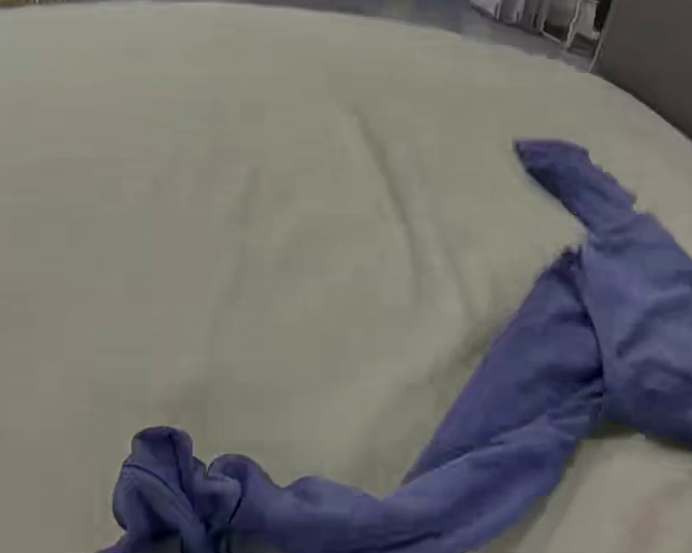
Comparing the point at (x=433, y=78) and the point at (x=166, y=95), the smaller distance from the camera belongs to the point at (x=166, y=95).
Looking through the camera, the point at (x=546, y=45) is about five hundred sixty-two centimetres away.
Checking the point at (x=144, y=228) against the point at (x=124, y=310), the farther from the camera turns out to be the point at (x=144, y=228).
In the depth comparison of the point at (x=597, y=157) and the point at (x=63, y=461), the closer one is the point at (x=63, y=461).
